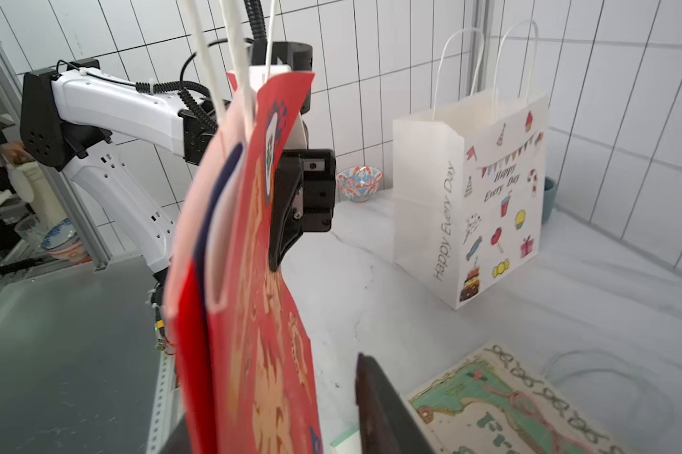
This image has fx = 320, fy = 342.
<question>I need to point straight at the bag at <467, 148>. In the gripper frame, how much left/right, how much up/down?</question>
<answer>right 0.212 meters, down 0.044 meters</answer>
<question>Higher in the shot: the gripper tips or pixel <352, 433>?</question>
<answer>the gripper tips</answer>
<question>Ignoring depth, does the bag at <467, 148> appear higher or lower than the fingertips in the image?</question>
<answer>higher</answer>
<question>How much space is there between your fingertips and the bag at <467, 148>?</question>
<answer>approximately 0.385 meters</answer>
